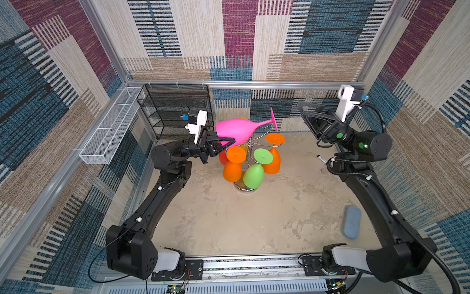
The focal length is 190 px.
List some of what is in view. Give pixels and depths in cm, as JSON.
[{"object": "aluminium mounting rail", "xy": [244, 272], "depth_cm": 74.8}, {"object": "blue grey sponge", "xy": [350, 229], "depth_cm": 83.3}, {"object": "white wire mesh basket", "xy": [100, 149], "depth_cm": 71.3}]
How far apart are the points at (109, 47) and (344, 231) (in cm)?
130.8
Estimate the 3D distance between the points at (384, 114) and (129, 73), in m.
1.221
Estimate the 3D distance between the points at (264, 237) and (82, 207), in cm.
72.7
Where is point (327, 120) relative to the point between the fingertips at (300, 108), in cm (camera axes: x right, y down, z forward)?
5.0, 4.0, -4.4
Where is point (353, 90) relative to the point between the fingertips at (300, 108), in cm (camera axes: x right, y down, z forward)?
10.8, -2.9, -5.5
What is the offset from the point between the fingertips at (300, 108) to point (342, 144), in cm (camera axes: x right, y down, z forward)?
12.2, 9.6, 1.8
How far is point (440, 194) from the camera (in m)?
0.610
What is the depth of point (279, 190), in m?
0.985
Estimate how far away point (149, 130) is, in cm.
119.7
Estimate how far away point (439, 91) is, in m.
0.605
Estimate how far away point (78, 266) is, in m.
0.658
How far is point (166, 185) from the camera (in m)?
0.520
